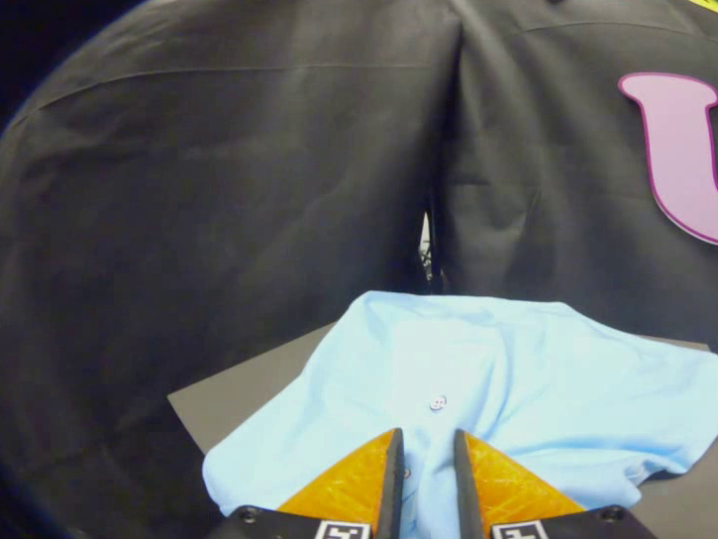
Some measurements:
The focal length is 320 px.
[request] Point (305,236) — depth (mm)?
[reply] roughly 365 millimetres
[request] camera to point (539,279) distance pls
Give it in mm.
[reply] roughly 470 millimetres
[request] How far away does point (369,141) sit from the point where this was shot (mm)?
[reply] roughly 373 millimetres
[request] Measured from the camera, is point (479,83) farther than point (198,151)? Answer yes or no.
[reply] yes
